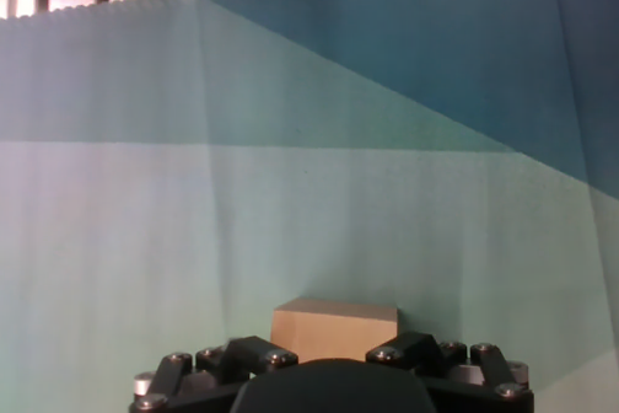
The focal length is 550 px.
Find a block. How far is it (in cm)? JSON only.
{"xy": [322, 328], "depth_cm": 25.8}
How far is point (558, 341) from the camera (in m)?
0.304
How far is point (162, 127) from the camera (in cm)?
33.6
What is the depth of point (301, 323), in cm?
25.9
